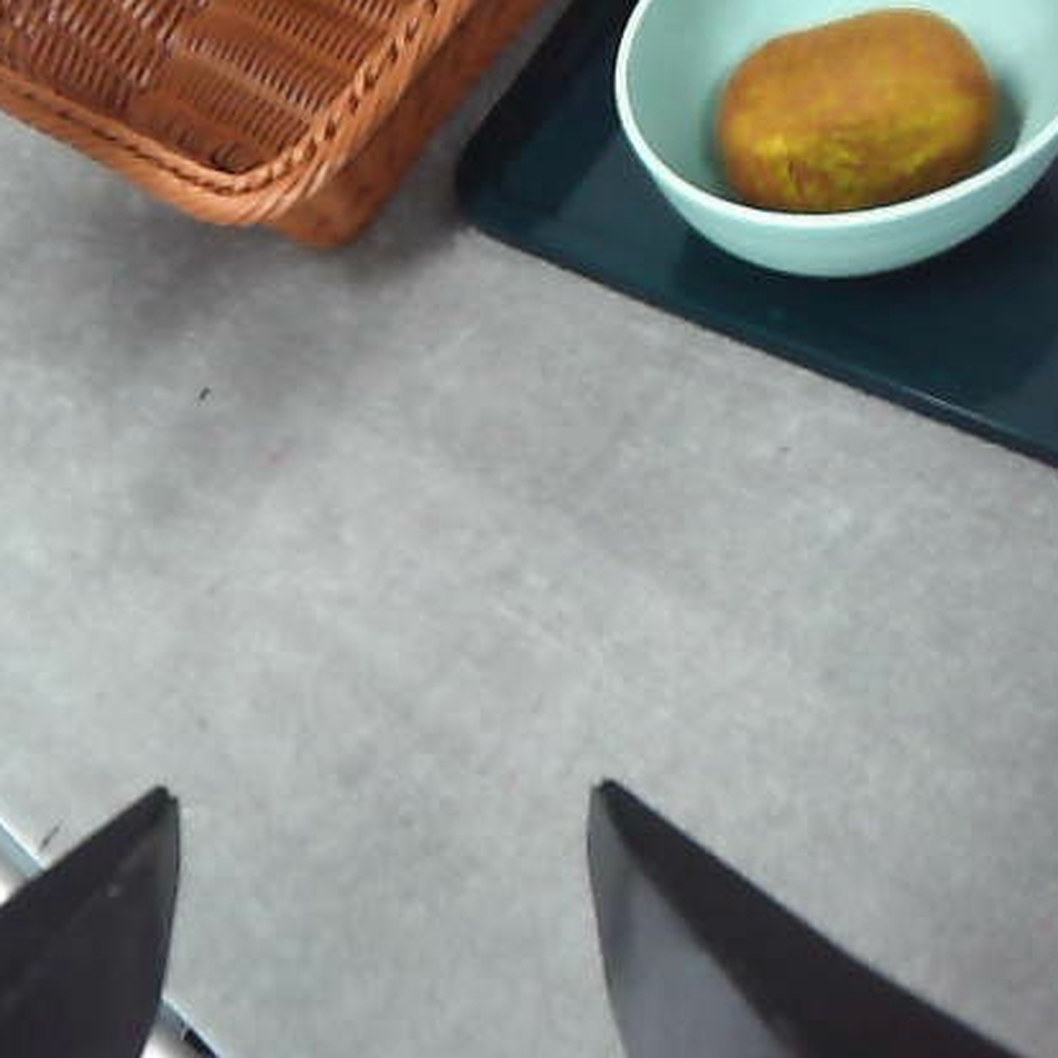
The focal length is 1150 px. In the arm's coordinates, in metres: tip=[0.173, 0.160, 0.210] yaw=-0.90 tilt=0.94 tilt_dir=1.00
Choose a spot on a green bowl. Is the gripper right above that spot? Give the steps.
Green bowl: pixel (704, 152)
Spot straight below the gripper: (694, 1019)
Gap right in the image: about 0.039 m
Gap up in the image: about 0.232 m
Image right, in the arm's axes = (cos(yaw), sin(yaw)) = (cos(-0.90), sin(-0.90)) = (0.622, -0.783)
Image up, in the arm's axes = (-sin(yaw), cos(yaw)) = (0.783, 0.622)
Move = gap right * image right + gap up * image up = 0.039 * (0.622, -0.783) + 0.232 * (0.783, 0.622) = (0.206, 0.114) m
Goal = tip + move = (0.173, 0.160) + (0.206, 0.114) = (0.379, 0.274) m
Length of the move = sqrt(0.206^2 + 0.114^2) = 0.235 m
Lined up (within 0.02 m)? 0.235 >= 0.02, so no
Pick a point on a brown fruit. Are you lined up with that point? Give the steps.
Brown fruit: pixel (857, 108)
Spot straight below the gripper: (694, 1019)
Gap right in the image: about 0.078 m
Gap up in the image: about 0.210 m
Image right, in the arm's axes = (cos(yaw), sin(yaw)) = (cos(-0.90), sin(-0.90)) = (0.622, -0.783)
Image up, in the arm's axes = (-sin(yaw), cos(yaw)) = (0.783, 0.622)
Move = gap right * image right + gap up * image up = 0.078 * (0.622, -0.783) + 0.210 * (0.783, 0.622) = (0.213, 0.070) m
Goal = tip + move = (0.173, 0.160) + (0.213, 0.070) = (0.386, 0.230) m
Length of the move = sqrt(0.213^2 + 0.070^2) = 0.224 m
Lined up (within 0.02 m)? 0.224 >= 0.02, so no
